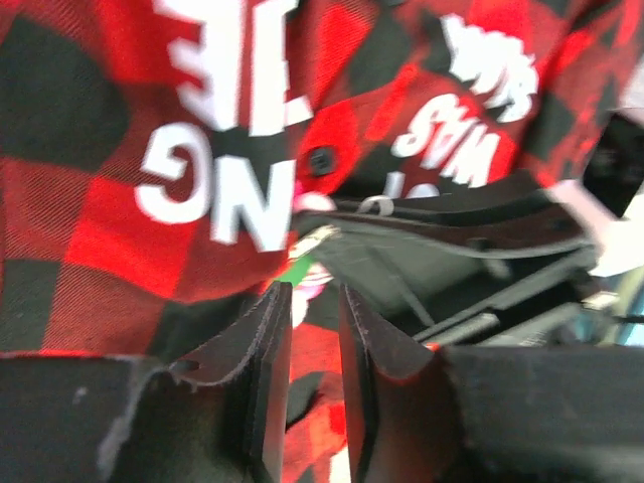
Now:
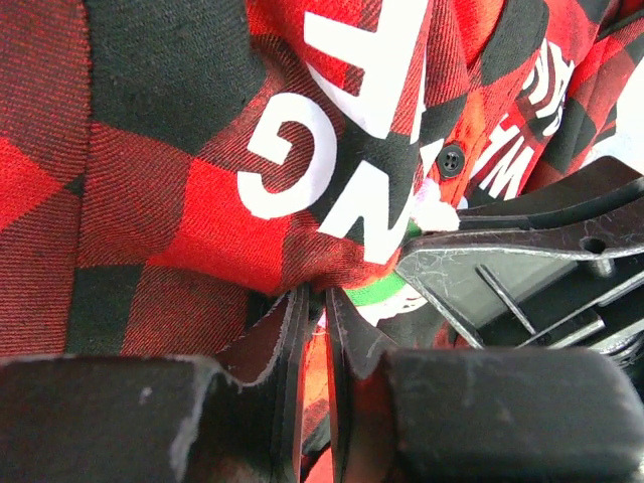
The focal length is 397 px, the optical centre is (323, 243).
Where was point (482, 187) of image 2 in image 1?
[444, 175]
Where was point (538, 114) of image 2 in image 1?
[487, 104]
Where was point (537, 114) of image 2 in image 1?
[486, 105]
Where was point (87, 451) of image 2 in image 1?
on the gripper
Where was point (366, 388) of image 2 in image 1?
on the gripper
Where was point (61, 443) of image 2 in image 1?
on the gripper
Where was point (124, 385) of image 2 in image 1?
on the gripper
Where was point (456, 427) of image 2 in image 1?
on the gripper
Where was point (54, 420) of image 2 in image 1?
on the gripper
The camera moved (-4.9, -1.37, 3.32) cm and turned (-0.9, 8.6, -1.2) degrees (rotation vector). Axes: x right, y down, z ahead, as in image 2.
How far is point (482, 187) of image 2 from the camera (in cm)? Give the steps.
Same point in image 1: (444, 175)
Lens distortion: small
With the camera's turn undone = (444, 175) rotated by (0.9, -8.6, 1.2) degrees = (383, 173)
Parallax in x = 383 - 482 = -99 px
Pixels from centre = 383 - 323 = 60 px
Depth = (focal length * move right - pixels from centre * move ahead) / parallax = (397 * (-4.9) - 60 * 3.32) / (-99) = (-1945.3 - 199.2) / (-99) = -2144.5 / (-99) = 21.7 cm
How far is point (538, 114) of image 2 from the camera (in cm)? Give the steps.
Same point in image 1: (487, 104)
Lens distortion: small
With the camera's turn undone = (487, 104) rotated by (0.9, -8.6, 1.2) degrees = (424, 107)
Parallax in x = 424 - 538 = -114 px
Pixels from centre = 424 - 323 = 101 px
Depth = (focal length * move right - pixels from centre * move ahead) / parallax = (397 * (-4.9) - 101 * 3.32) / (-114) = (-1945.3 - 335.32) / (-114) = -2280.62 / (-114) = 20.0 cm
